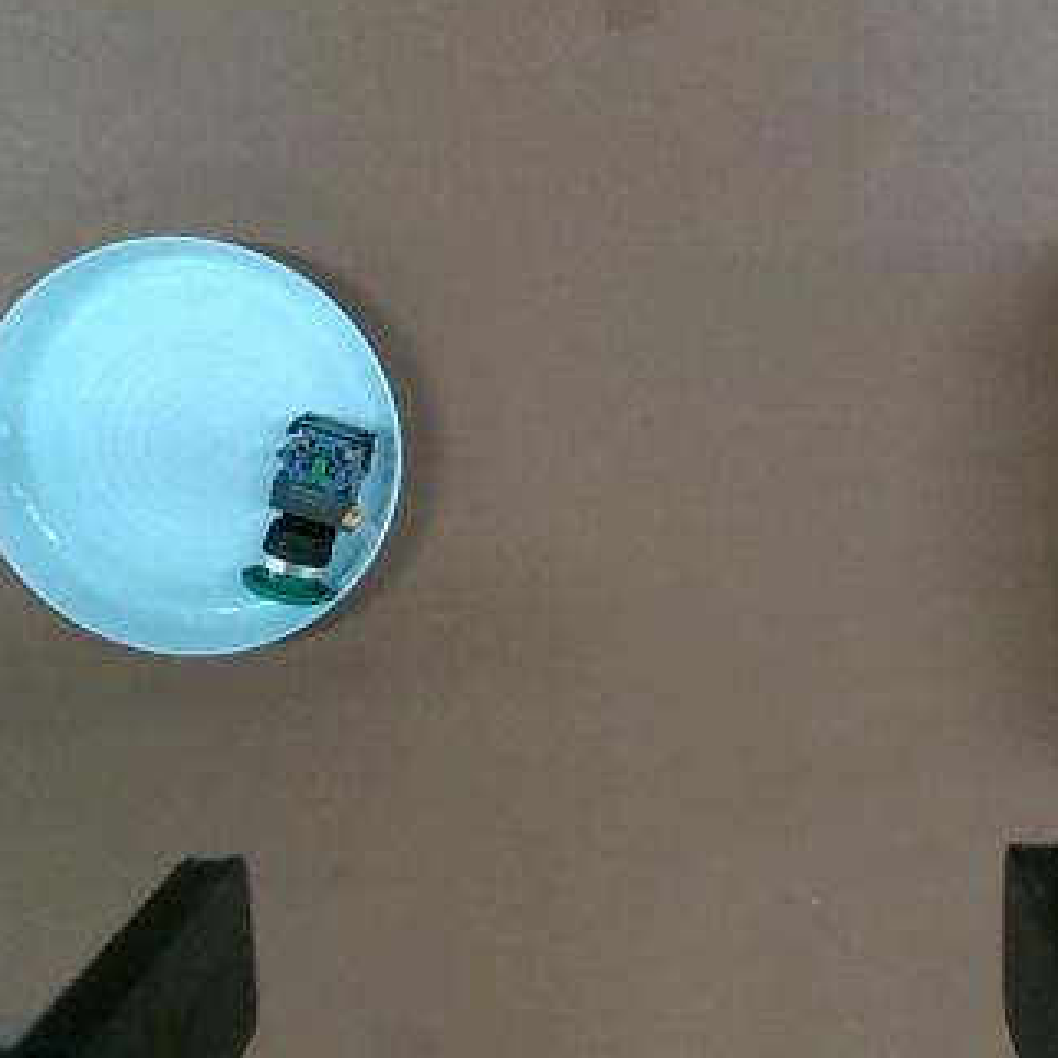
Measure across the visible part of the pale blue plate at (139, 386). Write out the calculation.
Physical size ≈ 18.4 cm
Edge pixels: (37, 593), (330, 300)
Size in pixels = √((330 − 37)² + (593 − 300)²) = 414 px
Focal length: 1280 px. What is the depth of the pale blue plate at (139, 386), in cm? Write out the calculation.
Distance from the camera = focal length × physical size ÷ size in pixels = 1280 × 18.4 ÷ 414 = 56.9 cm
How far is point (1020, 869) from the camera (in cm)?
14.0
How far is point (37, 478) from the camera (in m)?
0.565
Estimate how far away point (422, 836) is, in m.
0.600
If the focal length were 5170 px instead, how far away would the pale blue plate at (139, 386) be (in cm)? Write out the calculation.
Distance from the camera = focal length × physical size ÷ size in pixels = 5170 × 18.4 ÷ 414 = 229.8 cm
